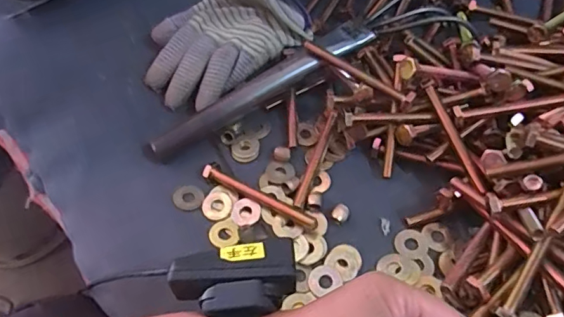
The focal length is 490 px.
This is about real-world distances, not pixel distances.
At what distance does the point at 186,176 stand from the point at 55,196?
109 millimetres

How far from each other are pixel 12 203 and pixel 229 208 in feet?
1.718

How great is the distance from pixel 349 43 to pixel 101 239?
0.268m

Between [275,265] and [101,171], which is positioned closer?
[275,265]

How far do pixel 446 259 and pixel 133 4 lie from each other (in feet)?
1.242

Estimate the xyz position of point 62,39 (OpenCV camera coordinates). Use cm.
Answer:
(-21.1, -11.5, 46.4)

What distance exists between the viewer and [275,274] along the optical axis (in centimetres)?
26.3

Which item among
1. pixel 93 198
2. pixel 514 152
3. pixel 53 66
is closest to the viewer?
pixel 514 152

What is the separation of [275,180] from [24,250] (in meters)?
0.630

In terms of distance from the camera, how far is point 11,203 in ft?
2.466

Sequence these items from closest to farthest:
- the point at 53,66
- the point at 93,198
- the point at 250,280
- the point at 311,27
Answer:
the point at 250,280 < the point at 93,198 < the point at 53,66 < the point at 311,27

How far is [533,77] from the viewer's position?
407mm

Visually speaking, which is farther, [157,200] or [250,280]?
[157,200]

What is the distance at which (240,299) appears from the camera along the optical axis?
25.3 cm

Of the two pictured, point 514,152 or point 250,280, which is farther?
point 514,152

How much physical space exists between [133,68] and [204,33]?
0.244 ft

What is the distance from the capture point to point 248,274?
0.862 feet

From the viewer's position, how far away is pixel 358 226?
38.3cm

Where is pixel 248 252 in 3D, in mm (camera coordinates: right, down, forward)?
(-19, 52, 272)

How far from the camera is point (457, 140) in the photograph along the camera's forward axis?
15.56 inches

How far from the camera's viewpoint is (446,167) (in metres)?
0.394

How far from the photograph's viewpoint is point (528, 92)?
0.397 metres

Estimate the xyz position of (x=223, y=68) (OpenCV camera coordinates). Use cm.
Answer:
(-5.3, -8.1, 44.0)
